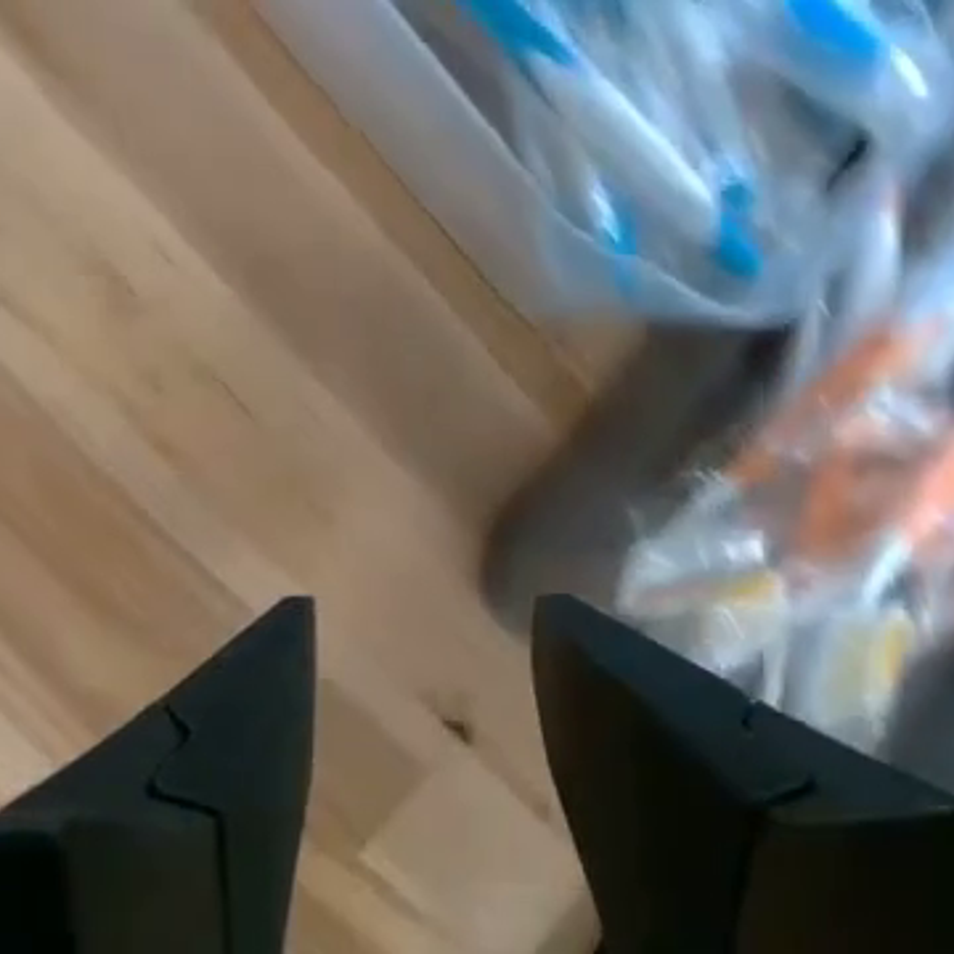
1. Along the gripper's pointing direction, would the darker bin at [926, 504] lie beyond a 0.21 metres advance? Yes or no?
No
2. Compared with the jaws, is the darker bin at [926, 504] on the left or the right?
My answer: right.
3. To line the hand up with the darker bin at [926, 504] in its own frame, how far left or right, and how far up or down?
The gripper should go 0.129 metres to the right and 0.024 metres down.
